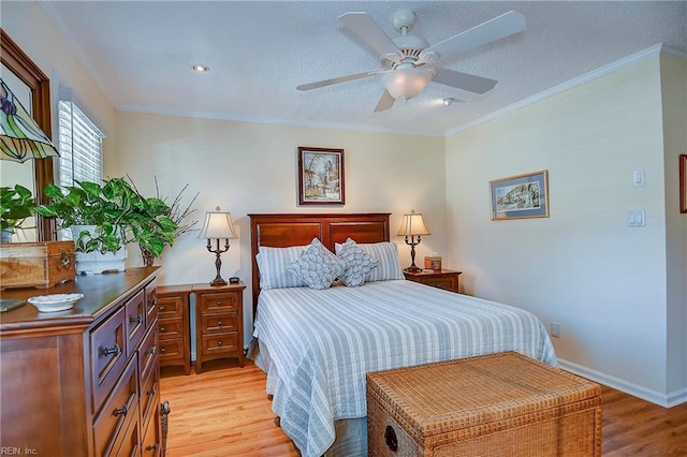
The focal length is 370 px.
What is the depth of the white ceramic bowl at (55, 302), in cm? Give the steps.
Edge pixels: (27, 302), (83, 296)
Actual size ≈ 12.7 cm
Size in the image = √((83 - 27)² + (302 - 296)²) = 56 px
Depth = focal length × actual size / size in the image = 370 × 12.7 / 56 = 83.9 cm
